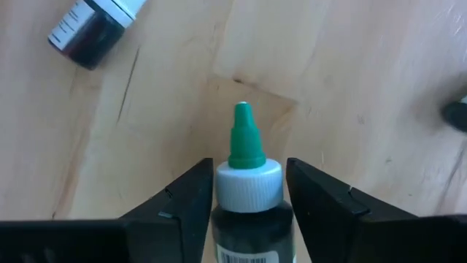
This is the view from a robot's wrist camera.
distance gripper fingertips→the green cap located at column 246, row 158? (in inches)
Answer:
~0.9 inches
